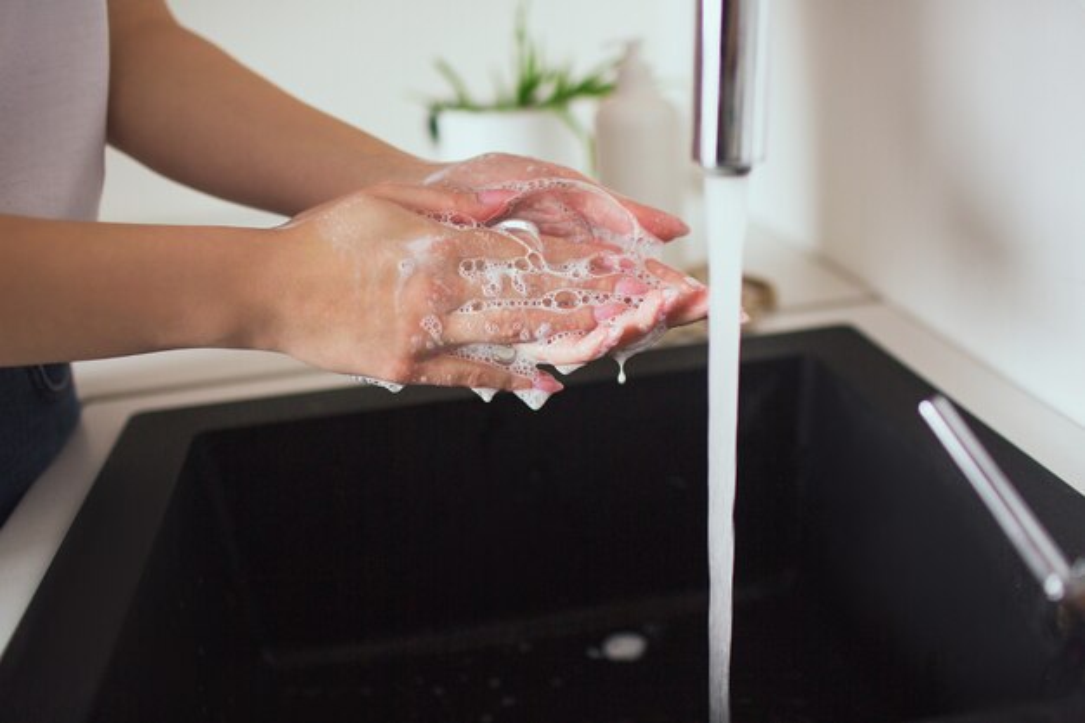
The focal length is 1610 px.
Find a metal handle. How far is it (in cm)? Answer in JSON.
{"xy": [1002, 501], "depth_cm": 74.1}
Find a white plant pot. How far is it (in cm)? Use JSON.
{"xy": [510, 136], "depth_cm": 129.0}
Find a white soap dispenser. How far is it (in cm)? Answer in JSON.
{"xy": [638, 137], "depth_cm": 123.1}
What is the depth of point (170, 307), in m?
0.790
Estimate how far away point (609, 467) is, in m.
1.080
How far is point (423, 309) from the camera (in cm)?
80.6
